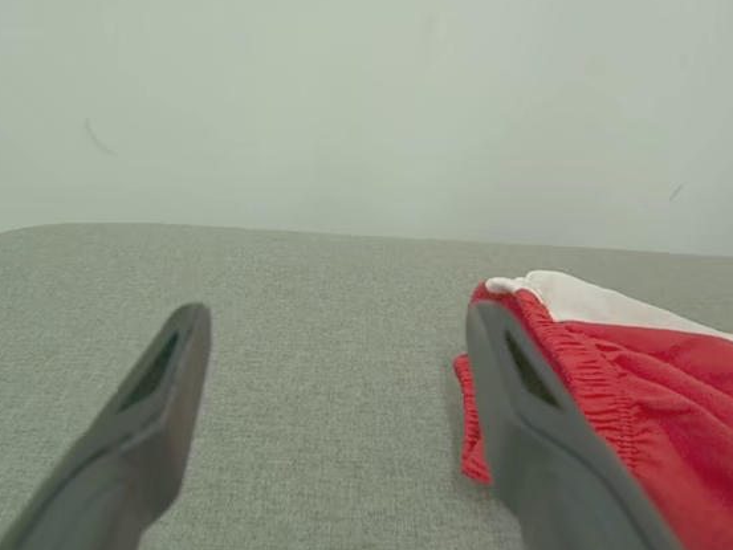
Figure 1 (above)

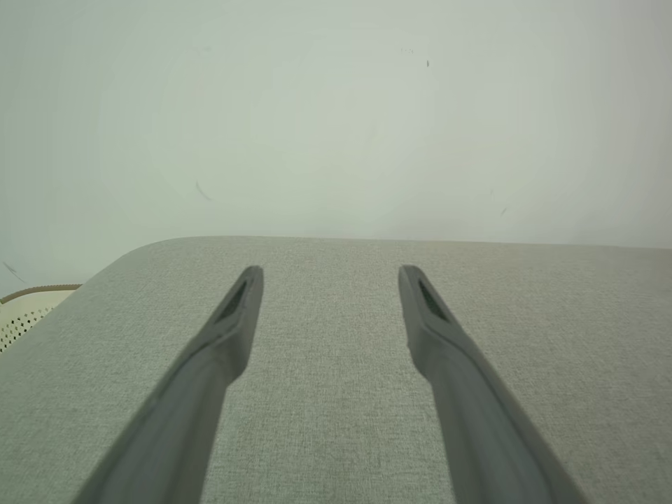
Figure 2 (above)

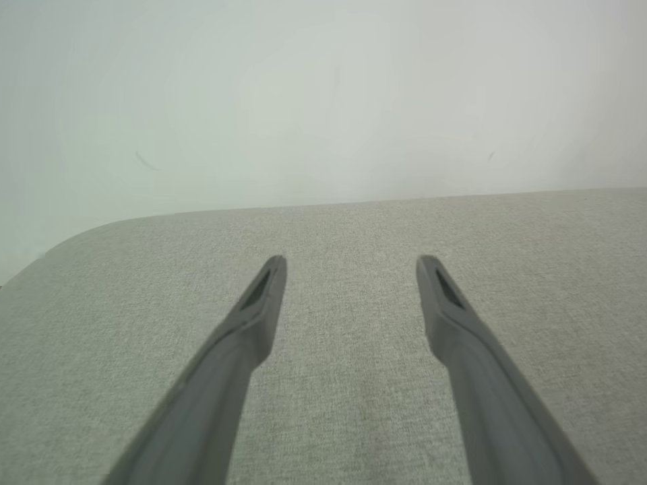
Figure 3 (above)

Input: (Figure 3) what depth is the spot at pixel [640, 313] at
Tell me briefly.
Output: Close to 0.193 m.
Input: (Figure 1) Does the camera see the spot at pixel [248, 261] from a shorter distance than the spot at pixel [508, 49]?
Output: Yes
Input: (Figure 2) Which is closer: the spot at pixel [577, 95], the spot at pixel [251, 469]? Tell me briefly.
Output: Should be the spot at pixel [251, 469].
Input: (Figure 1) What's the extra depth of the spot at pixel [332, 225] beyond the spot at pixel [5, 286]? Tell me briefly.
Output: My estimate is 0.255 m.
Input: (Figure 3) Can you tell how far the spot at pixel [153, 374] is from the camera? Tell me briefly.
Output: 0.191 m.
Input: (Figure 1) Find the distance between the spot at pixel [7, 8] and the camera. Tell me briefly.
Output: 0.534 m from the camera.
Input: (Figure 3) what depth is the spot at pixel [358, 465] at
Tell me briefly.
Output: I'd estimate 0.142 m.
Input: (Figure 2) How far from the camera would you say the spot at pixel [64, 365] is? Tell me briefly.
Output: It's 0.254 m away.
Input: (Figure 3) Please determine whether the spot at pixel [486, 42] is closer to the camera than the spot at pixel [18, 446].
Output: No
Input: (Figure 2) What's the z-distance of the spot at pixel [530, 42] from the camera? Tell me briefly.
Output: Somewhere near 0.505 m.
